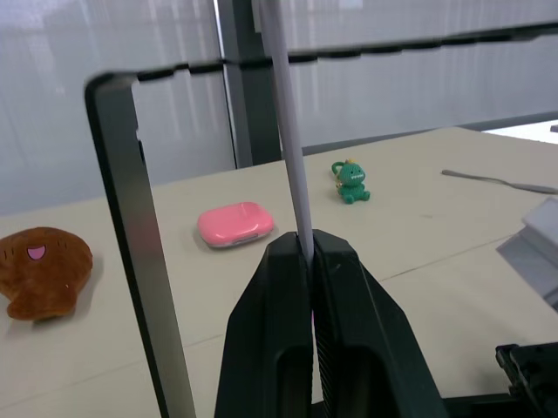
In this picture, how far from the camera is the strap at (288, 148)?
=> 71 millimetres
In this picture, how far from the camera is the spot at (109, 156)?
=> 67 millimetres
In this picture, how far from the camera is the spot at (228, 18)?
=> 722 millimetres
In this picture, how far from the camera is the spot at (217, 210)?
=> 402 millimetres
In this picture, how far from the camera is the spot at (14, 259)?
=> 292 millimetres
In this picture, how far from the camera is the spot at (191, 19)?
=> 741 millimetres
